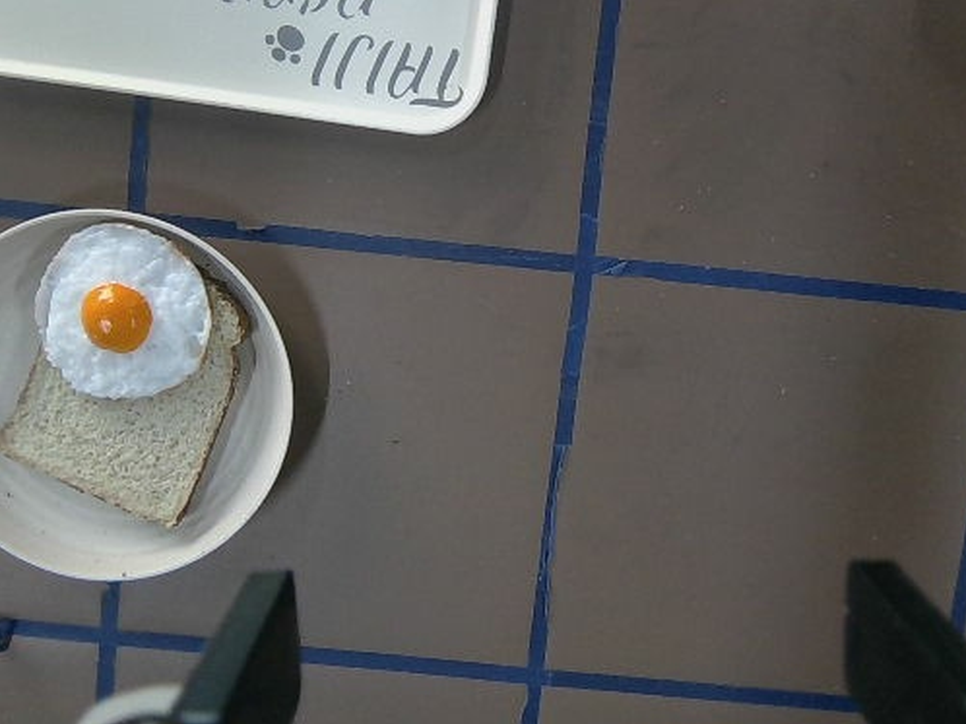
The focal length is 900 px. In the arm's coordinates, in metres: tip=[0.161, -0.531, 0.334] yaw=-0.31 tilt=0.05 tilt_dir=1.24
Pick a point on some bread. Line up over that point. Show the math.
Bread: at (130, 453)
Spot straight below the gripper: (522, 339)
Error right in the picture ≈ -0.211 m
Error up in the picture ≈ -0.056 m
Picture right, in the arm's axes = (cos(yaw), sin(yaw)) = (cos(-0.31), sin(-0.31)) = (0.952, -0.305)
Picture up, in the arm's axes = (-sin(yaw), cos(yaw)) = (0.305, 0.952)
Move = error right × picture right + error up × picture up = -0.211 × (0.952, -0.305) + (-0.056) × (0.305, 0.952) = (-0.218, 0.011) m
Target = tip + move = (0.161, -0.531) + (-0.218, 0.011) = (-0.057, -0.520) m
Distance to move = √((-0.218)² + 0.011²) = 0.218 m
Lined up before moving (within 0.02 m)? 0.218 ≥ 0.02, so no
